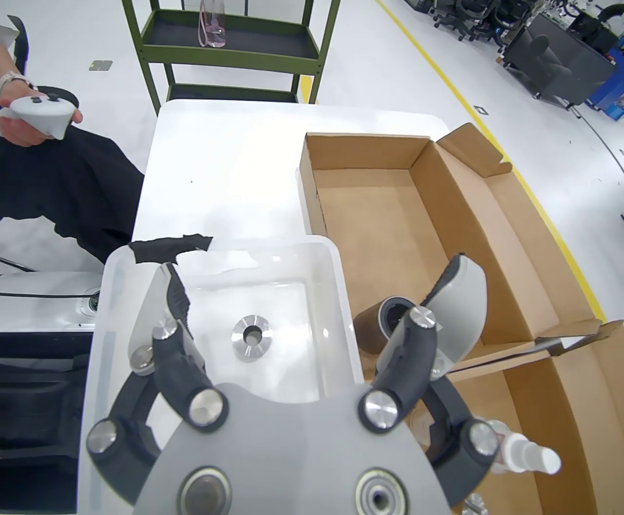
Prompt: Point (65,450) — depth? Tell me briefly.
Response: Point (65,450) sits about 407 millimetres away.

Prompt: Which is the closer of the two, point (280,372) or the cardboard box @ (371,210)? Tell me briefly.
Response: Point (280,372), it seems.

